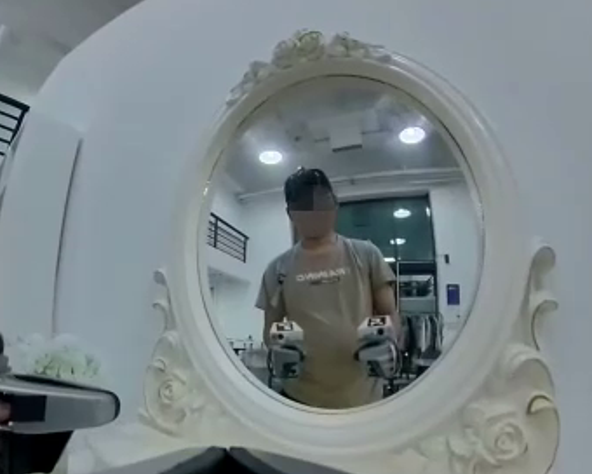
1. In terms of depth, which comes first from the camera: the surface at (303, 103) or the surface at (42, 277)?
the surface at (303, 103)
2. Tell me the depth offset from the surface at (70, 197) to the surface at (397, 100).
approximately -391 millimeters
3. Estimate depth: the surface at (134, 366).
approximately 483 millimeters
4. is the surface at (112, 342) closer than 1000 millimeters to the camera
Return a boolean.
true
